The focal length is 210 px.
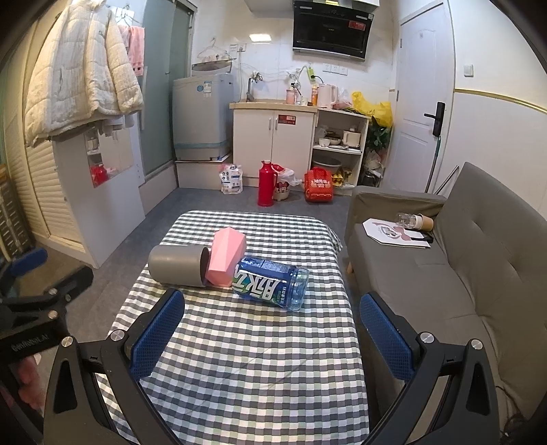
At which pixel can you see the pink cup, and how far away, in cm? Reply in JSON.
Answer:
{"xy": [225, 257], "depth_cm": 34.9}

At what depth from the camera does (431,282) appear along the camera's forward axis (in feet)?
2.101

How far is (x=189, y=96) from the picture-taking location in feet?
4.769

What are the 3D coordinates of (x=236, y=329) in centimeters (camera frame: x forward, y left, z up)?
(29.0, 5.7, -15.1)

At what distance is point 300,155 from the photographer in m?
1.788

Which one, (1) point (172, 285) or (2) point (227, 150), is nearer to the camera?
(1) point (172, 285)

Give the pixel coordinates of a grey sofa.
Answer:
(461, 274)

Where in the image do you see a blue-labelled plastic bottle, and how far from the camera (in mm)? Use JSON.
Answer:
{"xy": [269, 282], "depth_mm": 301}

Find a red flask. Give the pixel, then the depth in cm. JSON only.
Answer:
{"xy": [265, 182], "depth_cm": 158.8}

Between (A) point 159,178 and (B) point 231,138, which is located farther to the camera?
(B) point 231,138

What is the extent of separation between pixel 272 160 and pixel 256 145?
201 millimetres

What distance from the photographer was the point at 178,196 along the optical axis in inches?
71.06

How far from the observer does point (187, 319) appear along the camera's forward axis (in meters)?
0.295

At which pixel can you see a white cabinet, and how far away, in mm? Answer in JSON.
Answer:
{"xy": [99, 191], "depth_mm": 929}

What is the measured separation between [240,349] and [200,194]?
1762 mm

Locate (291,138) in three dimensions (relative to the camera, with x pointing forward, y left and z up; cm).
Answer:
(171.5, -15.1, 79.2)

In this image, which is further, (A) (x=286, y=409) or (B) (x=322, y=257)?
(B) (x=322, y=257)

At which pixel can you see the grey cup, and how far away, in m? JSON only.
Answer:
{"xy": [178, 265], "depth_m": 0.319}

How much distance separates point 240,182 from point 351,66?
5.505 feet

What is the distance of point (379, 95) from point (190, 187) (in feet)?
7.166

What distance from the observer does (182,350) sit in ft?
0.822

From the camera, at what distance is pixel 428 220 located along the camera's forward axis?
900 mm

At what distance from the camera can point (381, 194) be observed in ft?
3.076
